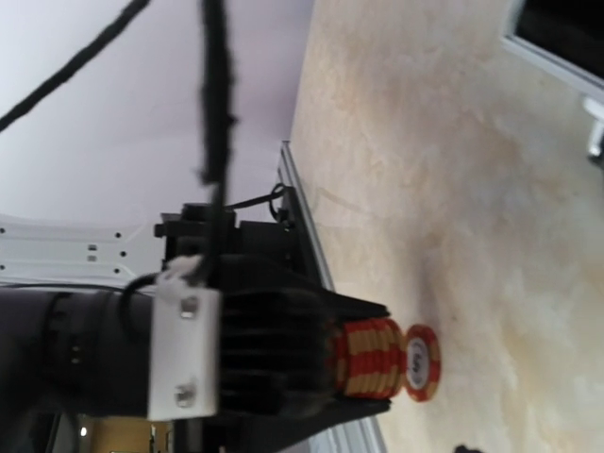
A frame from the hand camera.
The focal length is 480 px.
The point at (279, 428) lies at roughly seven inches from the camera.
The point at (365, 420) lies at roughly twelve inches from the camera.
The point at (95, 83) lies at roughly twenty-four inches from the camera.
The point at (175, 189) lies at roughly twenty-nine inches from the camera.
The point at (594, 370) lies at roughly five inches from the camera.
